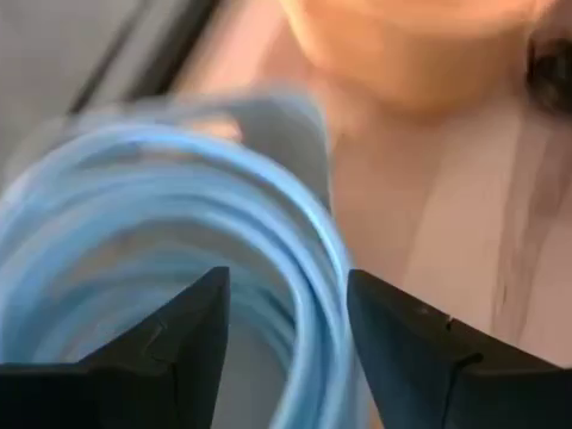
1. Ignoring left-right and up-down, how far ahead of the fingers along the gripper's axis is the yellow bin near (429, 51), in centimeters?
roughly 8.9 cm
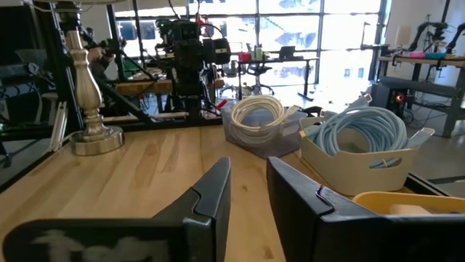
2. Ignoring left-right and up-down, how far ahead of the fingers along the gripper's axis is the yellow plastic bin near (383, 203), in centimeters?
roughly 12.2 cm
